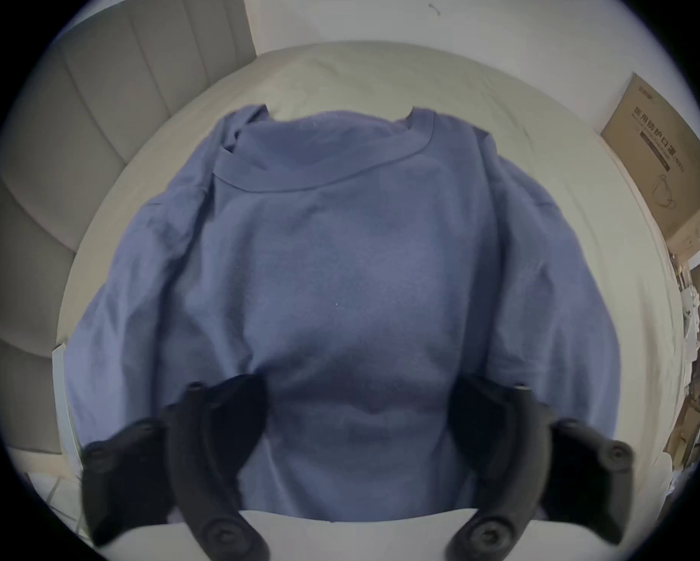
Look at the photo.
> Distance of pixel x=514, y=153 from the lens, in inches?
8.1 in
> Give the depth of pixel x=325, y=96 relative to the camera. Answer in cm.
27.4 cm
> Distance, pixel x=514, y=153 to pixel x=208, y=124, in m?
0.519 m
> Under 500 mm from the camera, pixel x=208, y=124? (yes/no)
Yes
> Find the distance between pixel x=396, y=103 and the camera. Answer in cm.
25.1 cm
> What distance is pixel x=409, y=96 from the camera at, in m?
0.267 m
